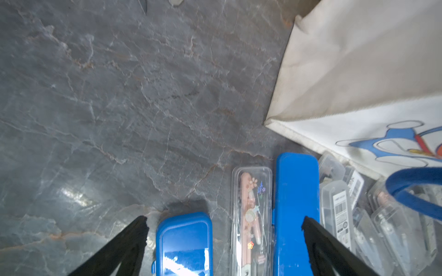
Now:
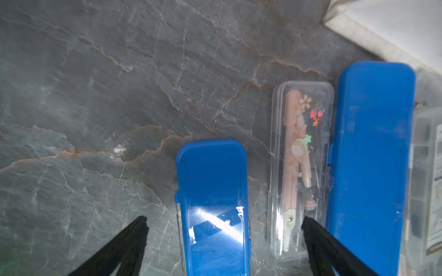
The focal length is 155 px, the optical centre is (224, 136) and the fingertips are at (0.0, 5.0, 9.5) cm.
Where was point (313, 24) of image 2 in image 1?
[258, 125]
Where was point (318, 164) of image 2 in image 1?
[265, 225]
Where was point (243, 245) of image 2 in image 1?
out of view
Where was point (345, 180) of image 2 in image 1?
[283, 237]
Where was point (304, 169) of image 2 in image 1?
[255, 231]
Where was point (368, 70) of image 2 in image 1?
[291, 159]
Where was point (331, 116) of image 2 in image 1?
[271, 188]
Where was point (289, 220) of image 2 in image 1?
[245, 274]
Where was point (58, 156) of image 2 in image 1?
[43, 241]
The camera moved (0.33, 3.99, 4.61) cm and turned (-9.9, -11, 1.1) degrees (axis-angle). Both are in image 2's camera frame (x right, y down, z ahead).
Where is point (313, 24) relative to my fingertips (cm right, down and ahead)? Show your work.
Same point in image 1: (258, 125)
Lens distortion: small, but non-square pixels can throw off triangulation
Depth ~ 12.2 cm
Right of the camera ~ 7.0 cm
Down from the camera ~ -8.3 cm
From the fingertips = (right, down, depth) - fingertips = (7.0, -8.3, 12.2) - (0.0, 5.0, 9.5) = (7.0, -13.3, 2.7) cm
Between the fingers? no
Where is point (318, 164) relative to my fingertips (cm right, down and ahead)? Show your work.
Same point in image 1: (265, 225)
Lens distortion: small, but non-square pixels can throw off triangulation
Depth ~ 12.7 cm
Right of the camera = (x - centre x) * depth / focal length = (318 - 224) * 12.7 / 155 = 7.7 cm
Down from the camera = (y - centre y) * depth / focal length = (164 - 136) * 12.7 / 155 = 2.3 cm
From the fingertips = (right, down, depth) - fingertips = (7.7, 2.3, 12.7) - (0.0, 5.0, 9.5) = (7.7, -2.7, 3.2) cm
Between the fingers? no
